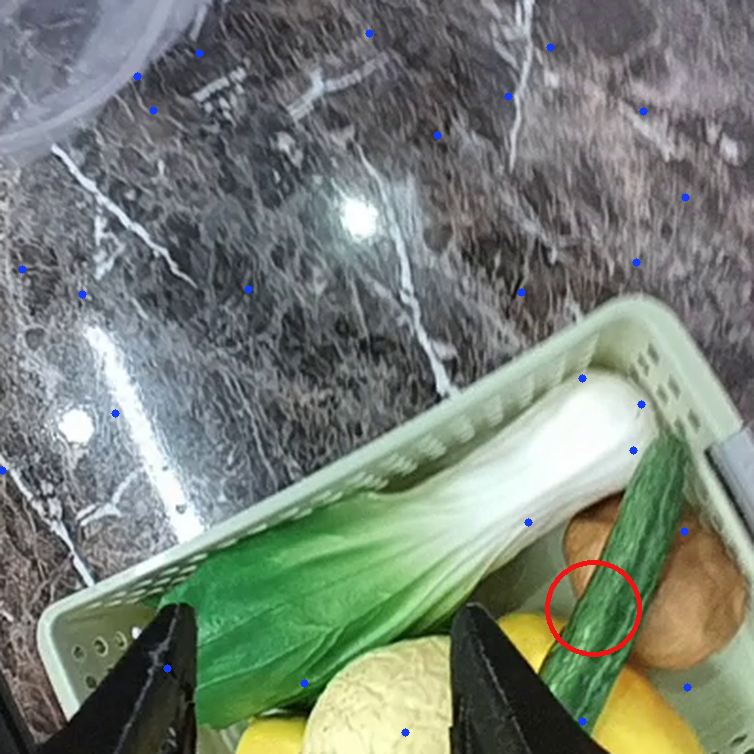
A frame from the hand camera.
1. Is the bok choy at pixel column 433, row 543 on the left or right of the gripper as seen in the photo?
right
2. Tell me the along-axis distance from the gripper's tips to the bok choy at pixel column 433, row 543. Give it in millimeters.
110
